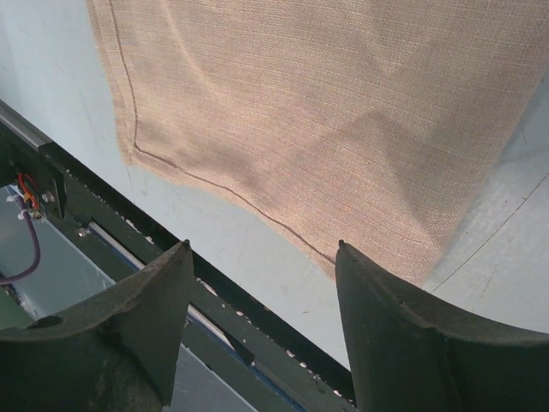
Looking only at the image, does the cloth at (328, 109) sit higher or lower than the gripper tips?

In the image, the cloth at (328, 109) appears higher than the gripper tips.

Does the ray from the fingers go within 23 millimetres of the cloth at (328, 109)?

no

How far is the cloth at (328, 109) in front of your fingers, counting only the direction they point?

The cloth at (328, 109): 7.0 centimetres.

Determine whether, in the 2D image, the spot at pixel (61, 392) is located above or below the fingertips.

The spot at pixel (61, 392) appears below the fingertips in the 2D image.

